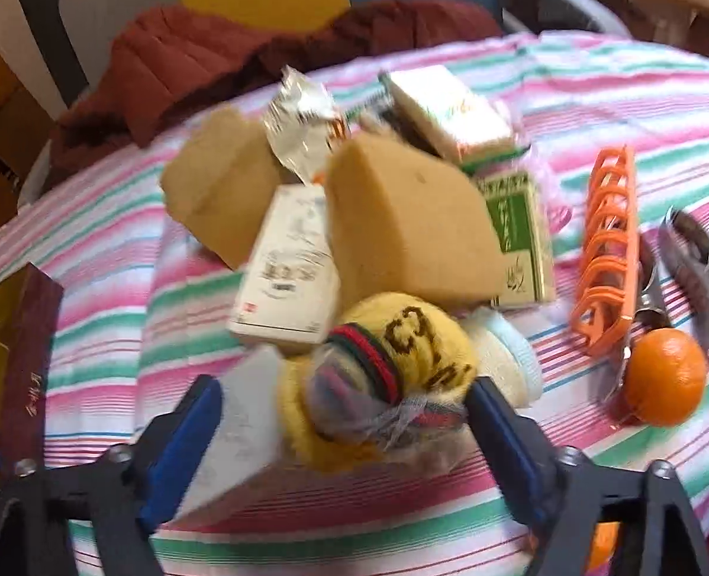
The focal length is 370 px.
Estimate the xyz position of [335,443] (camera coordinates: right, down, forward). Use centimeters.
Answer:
(-0.6, 4.9, 10.7)

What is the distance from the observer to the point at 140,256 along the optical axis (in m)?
0.287

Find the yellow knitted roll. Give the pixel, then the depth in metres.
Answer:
(391,380), 0.096 metres

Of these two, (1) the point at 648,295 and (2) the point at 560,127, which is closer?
(1) the point at 648,295

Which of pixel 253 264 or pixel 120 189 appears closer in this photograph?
pixel 253 264

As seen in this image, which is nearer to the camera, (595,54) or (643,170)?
(643,170)

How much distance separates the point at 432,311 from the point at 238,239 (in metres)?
0.162

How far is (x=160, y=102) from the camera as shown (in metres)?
0.338

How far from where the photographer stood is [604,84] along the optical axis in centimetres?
25.9

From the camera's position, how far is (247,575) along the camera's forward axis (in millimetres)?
151

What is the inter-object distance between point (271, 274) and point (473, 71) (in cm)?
28.6

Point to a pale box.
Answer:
[237,433]

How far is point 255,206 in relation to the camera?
22.1cm

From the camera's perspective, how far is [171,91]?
33.9 cm

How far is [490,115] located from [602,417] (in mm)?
188

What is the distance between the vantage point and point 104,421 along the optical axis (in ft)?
0.710

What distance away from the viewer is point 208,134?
0.676ft

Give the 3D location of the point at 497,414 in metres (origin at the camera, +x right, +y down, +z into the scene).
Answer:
(0.037, 0.033, 0.085)

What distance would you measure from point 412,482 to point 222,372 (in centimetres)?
13.0
